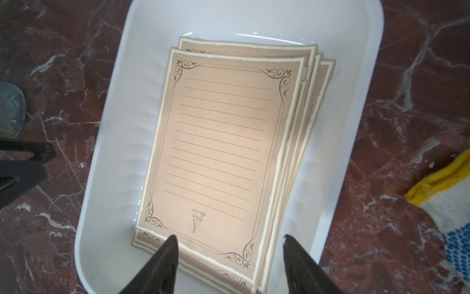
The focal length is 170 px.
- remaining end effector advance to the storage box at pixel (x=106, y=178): 107 millimeters.
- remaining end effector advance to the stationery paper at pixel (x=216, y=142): 140 millimeters.
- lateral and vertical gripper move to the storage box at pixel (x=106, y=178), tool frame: 156 millimeters to the left, 37 millimeters down.
